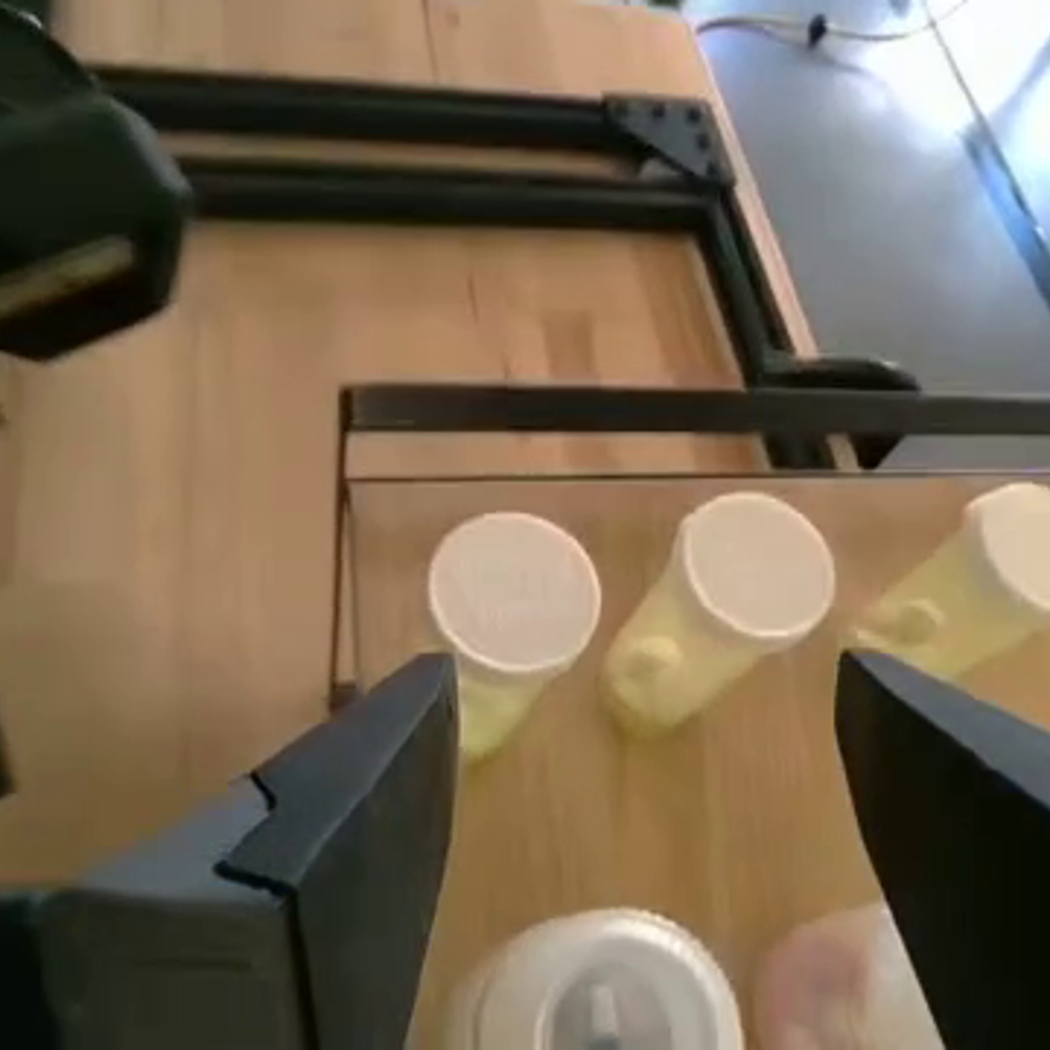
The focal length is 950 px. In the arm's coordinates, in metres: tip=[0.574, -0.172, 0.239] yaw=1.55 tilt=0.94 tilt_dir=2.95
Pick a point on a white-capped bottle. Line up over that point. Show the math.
White-capped bottle: at (599, 981)
Where the gripper would land: (520, 858)
Error right in the image: about 0.002 m
Error up in the image: about -0.027 m
Image right, in the arm's axes = (cos(yaw), sin(yaw)) = (cos(1.55), sin(1.55)) = (0.021, 1.000)
Image up, in the arm's axes = (-sin(yaw), cos(yaw)) = (-1.000, 0.021)
Move = error right * image right + error up * image up = 0.002 * (0.021, 1.000) + (-0.027) * (-1.000, 0.021) = (0.027, 0.001) m
Goal = tip + move = (0.574, -0.172) + (0.027, 0.001) = (0.601, -0.171) m
Length of the move = sqrt(0.027^2 + 0.001^2) = 0.027 m
Lined up to begin with (within 0.02 m)? 0.027 >= 0.02, so no
